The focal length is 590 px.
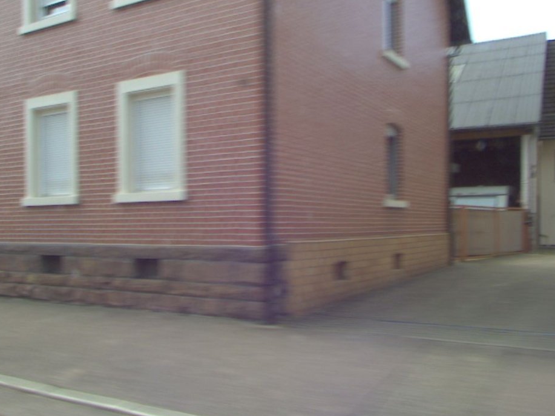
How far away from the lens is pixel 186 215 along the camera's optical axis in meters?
8.76

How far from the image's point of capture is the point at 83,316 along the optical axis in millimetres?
8734

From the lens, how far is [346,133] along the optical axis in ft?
34.8

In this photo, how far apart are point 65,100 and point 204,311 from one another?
14.7ft

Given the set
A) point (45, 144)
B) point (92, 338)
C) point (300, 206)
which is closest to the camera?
point (92, 338)

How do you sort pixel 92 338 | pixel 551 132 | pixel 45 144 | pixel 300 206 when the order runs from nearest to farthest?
pixel 92 338 < pixel 300 206 < pixel 45 144 < pixel 551 132

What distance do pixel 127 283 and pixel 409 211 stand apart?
7.03 metres

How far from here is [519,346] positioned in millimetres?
6736

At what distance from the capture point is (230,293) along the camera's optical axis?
8223mm

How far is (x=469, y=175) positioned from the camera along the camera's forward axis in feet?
91.9

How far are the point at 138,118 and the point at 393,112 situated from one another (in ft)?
18.6

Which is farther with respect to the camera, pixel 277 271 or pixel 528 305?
pixel 528 305

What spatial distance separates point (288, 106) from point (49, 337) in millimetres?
4507

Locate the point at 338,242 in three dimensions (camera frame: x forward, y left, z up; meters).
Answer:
(10.03, -1.03, -0.57)

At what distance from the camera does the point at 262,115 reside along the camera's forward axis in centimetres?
817

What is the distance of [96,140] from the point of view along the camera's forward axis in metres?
9.74

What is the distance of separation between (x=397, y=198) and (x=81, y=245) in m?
6.94

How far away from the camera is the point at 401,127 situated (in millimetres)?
13208

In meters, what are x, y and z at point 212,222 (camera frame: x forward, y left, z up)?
(8.52, 0.95, -0.21)

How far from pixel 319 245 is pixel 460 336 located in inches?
110

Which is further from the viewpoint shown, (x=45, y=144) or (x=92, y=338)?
(x=45, y=144)

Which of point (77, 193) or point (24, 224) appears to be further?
point (24, 224)

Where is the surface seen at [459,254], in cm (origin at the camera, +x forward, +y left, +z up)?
(1745, -528, -131)
